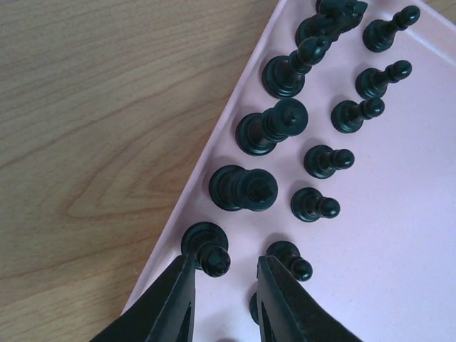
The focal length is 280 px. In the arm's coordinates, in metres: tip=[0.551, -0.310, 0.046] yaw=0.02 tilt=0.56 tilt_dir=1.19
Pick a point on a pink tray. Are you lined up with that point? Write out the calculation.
Pink tray: at (382, 259)
Going straight down, the gripper lands at: (227, 272)
Gap right in the image ≈ 0.085 m
Gap up in the image ≈ -0.005 m, after correcting for the viewing angle (in raw pixels, the point is above the landing spot)
Image right, in the arm's axes = (cos(yaw), sin(yaw)) = (cos(0.02), sin(0.02)) = (1.000, 0.020)
Image up, in the arm's axes = (-sin(yaw), cos(yaw)) = (-0.020, 1.000)
Move = gap right · image right + gap up · image up = 0.085 · (1.000, 0.020) + (-0.005) · (-0.020, 1.000) = (0.085, -0.003) m
New position = tip + move = (0.551, -0.310) + (0.085, -0.003) = (0.636, -0.313) m
Distance to move = √(0.085² + (-0.003)²) = 0.085 m
Lined up (within 0.02 m)? 0.085 ≥ 0.02, so no
